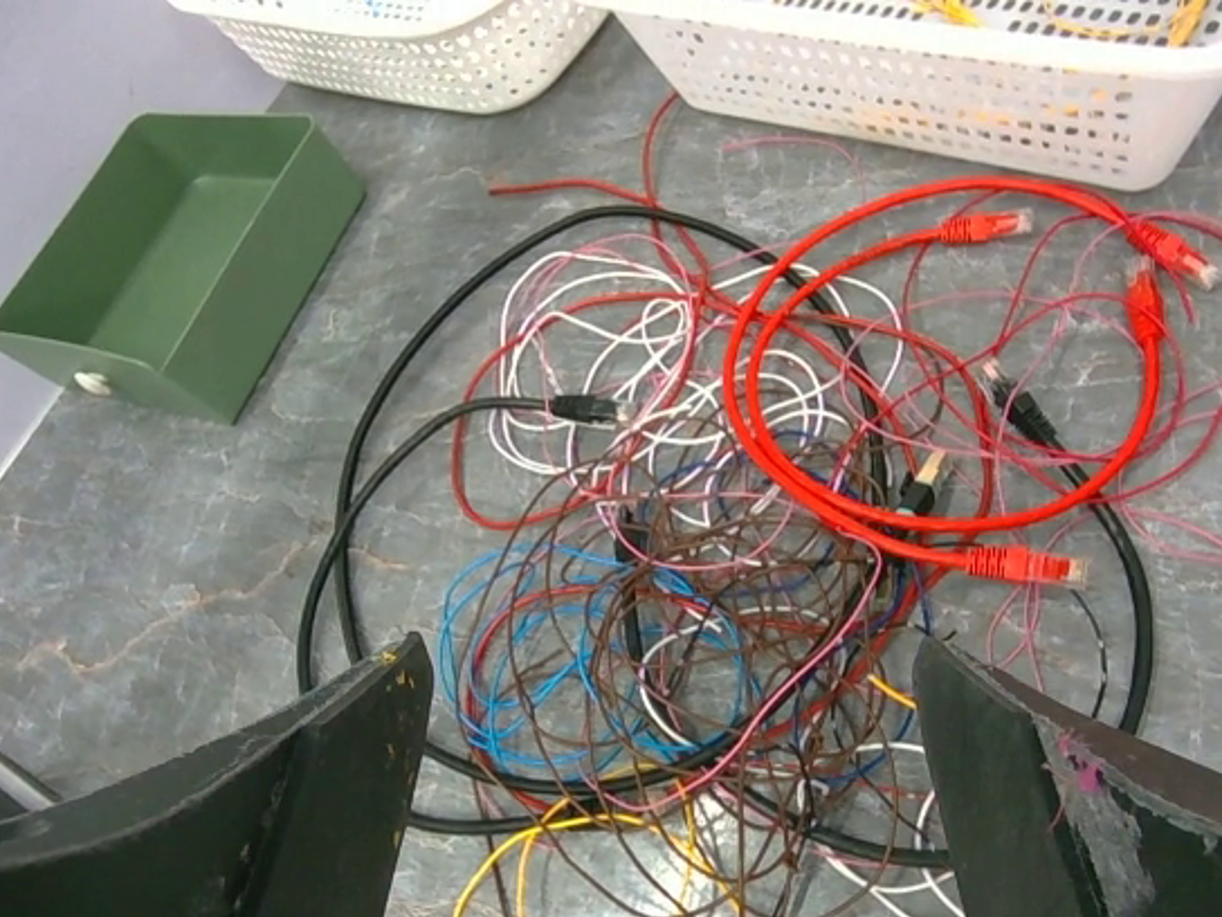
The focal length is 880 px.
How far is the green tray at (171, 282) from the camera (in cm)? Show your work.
True size: about 21.2 cm
Opposite edges: (95, 392), (262, 114)
Size in pixels = sqrt((262 - 95)^2 + (392 - 114)^2) = 324 px
Distance = focal length * true size / size in pixels = 880 * 21.2 / 324 = 57.6 cm
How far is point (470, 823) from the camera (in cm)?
38.2
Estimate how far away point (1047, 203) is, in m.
0.431
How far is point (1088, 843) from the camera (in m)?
0.087
